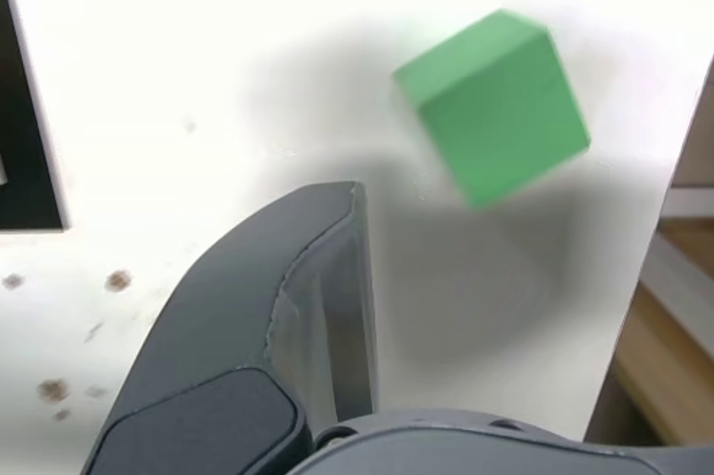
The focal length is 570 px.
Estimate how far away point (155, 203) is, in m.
0.201
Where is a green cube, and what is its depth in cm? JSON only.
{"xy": [493, 106], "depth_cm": 15.5}
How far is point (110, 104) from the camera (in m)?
0.183
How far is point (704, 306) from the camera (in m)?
0.904
